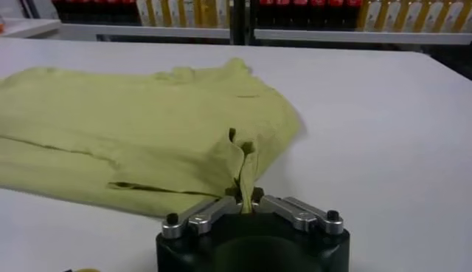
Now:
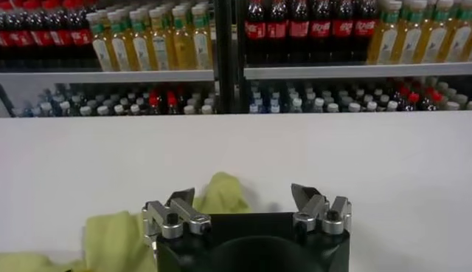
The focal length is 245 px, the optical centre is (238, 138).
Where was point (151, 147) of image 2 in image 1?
[189, 57]
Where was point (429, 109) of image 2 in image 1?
hidden
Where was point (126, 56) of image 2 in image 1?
[161, 14]
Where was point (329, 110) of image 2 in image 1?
hidden
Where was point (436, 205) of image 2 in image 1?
[332, 81]
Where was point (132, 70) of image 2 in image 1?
[165, 26]
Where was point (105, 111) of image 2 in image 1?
hidden
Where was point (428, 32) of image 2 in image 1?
[407, 5]
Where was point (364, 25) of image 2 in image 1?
out of view
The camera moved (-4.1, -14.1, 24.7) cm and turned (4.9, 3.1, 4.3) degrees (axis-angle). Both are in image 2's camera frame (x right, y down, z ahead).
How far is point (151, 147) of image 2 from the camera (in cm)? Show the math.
In image 1: (189, 57)
Lens distortion: small
With the camera's turn undone = (189, 57) rotated by (-4.9, -3.1, -4.3) degrees = (171, 83)
Shift in y = 83 - 147 = -64 px
Pixels from centre = 83 - 138 = -55 px
Depth = (focal length * move down - pixels from centre * move ahead) / shift = (245 * (-14.1) - (-55) * 24.7) / (-64) = (-3454.5 - (-1358.5)) / (-64) = -2096 / (-64) = 32.8 cm
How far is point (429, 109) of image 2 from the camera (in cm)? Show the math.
In image 1: hidden, so can't triangulate
Estimated depth ~ 87.6 cm
